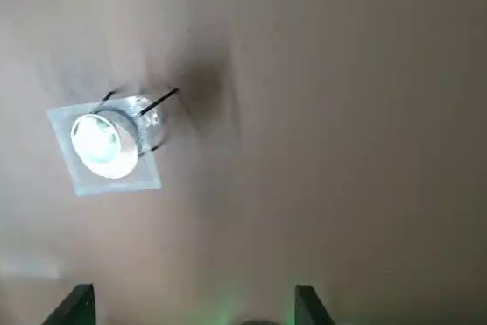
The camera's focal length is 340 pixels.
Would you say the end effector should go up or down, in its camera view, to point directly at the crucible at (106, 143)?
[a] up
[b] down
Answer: a
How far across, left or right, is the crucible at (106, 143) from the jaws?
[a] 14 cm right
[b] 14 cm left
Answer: b
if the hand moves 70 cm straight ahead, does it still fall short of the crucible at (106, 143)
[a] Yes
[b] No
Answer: b
